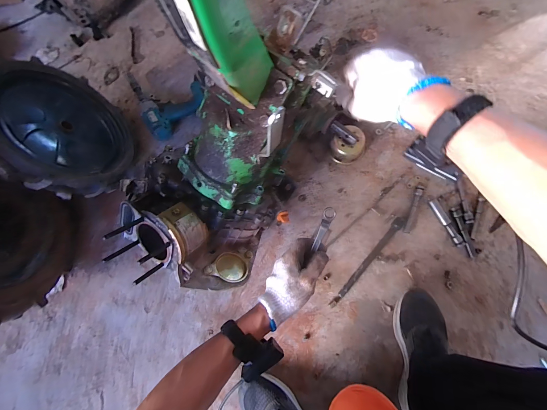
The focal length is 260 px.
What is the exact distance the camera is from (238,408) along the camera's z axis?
612mm

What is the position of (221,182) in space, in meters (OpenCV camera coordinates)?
(-0.091, -0.039, 0.461)

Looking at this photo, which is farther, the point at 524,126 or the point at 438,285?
the point at 438,285

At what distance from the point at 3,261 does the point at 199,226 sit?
46.1 cm

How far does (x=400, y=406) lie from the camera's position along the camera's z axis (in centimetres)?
59.0

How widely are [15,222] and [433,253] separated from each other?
3.361 feet

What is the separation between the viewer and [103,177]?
2.154ft

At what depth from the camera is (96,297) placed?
2.238 feet

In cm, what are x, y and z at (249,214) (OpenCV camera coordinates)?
(-4.7, 1.8, 52.6)

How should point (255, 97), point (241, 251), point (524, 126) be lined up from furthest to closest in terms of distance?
point (241, 251), point (255, 97), point (524, 126)

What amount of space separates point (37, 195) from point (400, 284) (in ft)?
2.971

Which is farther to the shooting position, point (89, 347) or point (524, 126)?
point (89, 347)

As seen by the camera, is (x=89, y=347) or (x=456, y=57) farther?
(x=456, y=57)

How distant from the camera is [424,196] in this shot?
2.292ft

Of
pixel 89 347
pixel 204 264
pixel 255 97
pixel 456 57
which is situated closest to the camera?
pixel 255 97

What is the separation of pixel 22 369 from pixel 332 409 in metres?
0.782

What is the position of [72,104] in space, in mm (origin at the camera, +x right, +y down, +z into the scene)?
(-497, -249, 654)

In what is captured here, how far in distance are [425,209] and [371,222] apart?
147mm

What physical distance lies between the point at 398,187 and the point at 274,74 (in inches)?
20.14

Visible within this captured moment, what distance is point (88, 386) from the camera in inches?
25.40

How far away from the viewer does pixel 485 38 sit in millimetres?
823

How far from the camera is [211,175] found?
0.458m

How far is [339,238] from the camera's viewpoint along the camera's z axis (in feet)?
2.278
